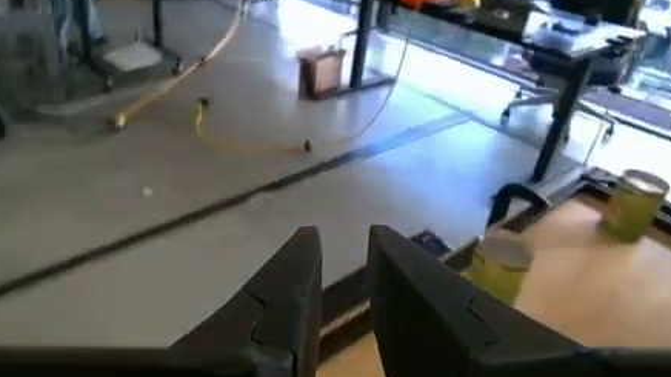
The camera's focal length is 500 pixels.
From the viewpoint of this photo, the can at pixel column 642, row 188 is 76.2 cm away.
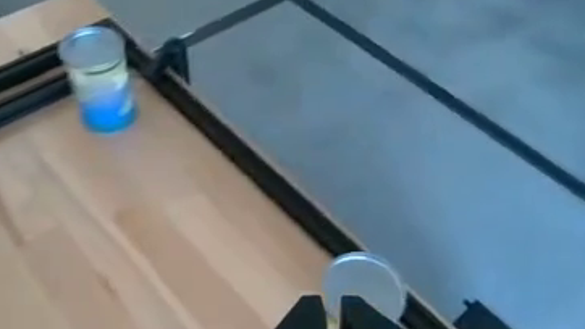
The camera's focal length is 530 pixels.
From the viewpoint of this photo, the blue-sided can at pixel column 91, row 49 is 55.3 cm away.
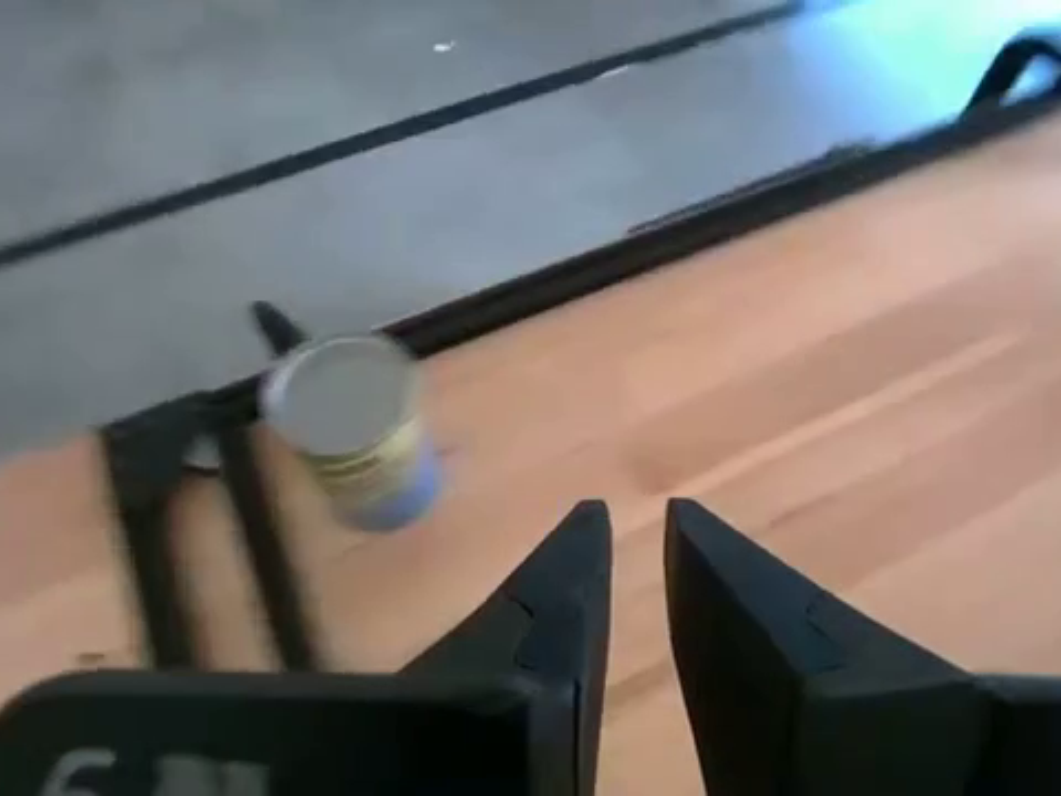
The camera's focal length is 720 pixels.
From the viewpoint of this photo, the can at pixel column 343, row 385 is 33.1 cm away.
